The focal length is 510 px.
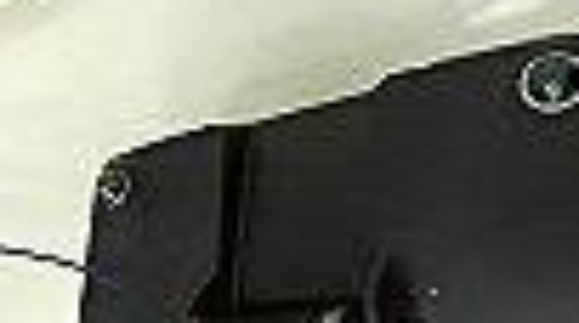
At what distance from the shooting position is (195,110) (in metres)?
1.023

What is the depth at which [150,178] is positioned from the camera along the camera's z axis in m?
0.679

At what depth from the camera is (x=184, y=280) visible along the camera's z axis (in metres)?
0.596

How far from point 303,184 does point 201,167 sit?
132 mm

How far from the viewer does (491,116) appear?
459 mm

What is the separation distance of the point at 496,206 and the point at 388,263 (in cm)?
10.8

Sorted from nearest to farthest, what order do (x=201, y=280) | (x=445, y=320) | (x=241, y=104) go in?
1. (x=445, y=320)
2. (x=201, y=280)
3. (x=241, y=104)

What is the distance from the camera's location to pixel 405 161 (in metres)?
0.486

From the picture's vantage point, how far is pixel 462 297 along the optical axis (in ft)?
1.400

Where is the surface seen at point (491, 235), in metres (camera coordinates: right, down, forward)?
(0.175, 0.064, 0.432)

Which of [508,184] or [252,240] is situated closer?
[508,184]

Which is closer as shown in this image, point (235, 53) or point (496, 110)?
point (496, 110)

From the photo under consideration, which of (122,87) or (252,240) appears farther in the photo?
(122,87)

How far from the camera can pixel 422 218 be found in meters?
0.462

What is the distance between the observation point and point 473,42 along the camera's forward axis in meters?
0.775

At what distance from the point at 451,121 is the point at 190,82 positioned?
2.225 feet

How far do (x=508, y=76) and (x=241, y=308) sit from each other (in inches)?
14.58

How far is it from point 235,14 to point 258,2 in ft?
0.176

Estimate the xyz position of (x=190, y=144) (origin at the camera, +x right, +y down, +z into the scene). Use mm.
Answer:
(-124, -21, 659)

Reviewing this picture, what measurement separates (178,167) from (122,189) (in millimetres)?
91

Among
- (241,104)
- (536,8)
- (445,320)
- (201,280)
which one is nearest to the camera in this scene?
(445,320)

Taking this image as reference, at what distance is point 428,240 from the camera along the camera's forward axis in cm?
45.3

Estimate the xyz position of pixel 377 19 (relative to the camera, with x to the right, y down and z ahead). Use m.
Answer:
(0.149, -0.238, 0.867)
